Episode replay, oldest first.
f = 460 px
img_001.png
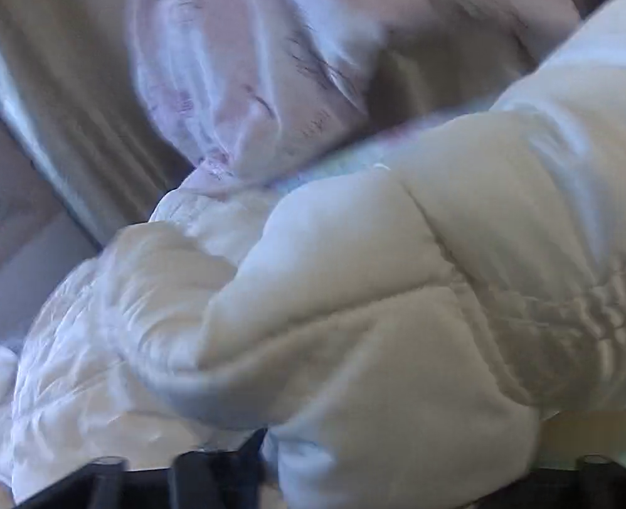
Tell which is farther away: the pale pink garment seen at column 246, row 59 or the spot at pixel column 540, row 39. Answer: The more distant is the pale pink garment seen at column 246, row 59.
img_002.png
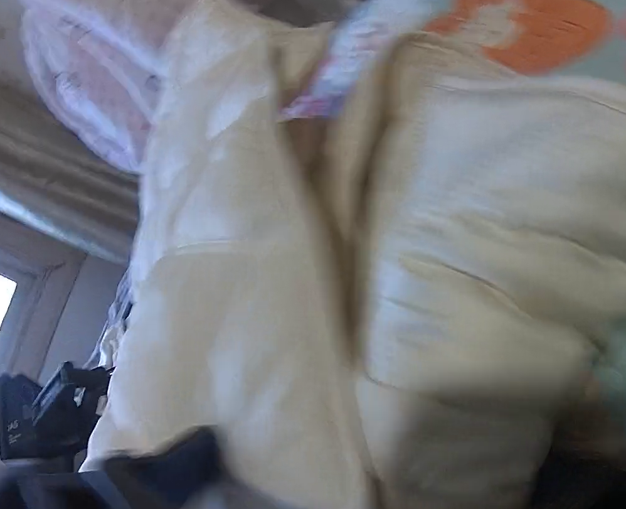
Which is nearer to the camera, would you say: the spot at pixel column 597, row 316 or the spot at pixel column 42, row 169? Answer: The spot at pixel column 597, row 316 sits closer.
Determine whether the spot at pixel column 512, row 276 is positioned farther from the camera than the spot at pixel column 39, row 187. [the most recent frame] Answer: no
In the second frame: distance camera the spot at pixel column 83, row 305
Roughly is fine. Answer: Somewhere near 1.46 m.
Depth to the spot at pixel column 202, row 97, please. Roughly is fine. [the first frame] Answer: Depth: 0.72 m.
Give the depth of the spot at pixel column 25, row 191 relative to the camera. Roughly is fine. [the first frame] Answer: It's about 1.23 m away.
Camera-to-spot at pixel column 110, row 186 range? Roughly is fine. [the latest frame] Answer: Estimated at 1.40 m.
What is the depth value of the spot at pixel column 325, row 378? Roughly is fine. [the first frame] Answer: The camera is 0.08 m from the spot at pixel column 325, row 378.
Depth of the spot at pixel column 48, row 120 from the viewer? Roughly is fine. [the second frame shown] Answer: The camera is 1.40 m from the spot at pixel column 48, row 120.
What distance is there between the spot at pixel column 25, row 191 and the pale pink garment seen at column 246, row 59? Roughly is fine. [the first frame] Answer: Roughly 0.97 m.
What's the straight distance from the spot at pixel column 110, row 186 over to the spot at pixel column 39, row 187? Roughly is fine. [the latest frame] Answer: It comes to 0.24 m.
